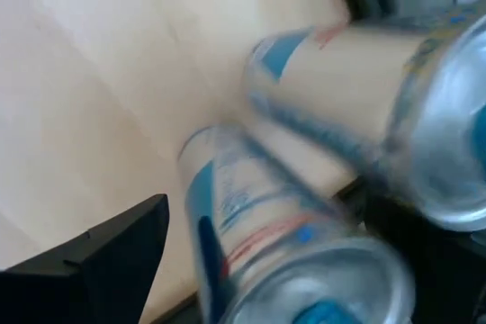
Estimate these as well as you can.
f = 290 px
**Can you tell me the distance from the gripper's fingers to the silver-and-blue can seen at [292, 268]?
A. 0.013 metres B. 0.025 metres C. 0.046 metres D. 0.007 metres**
C.

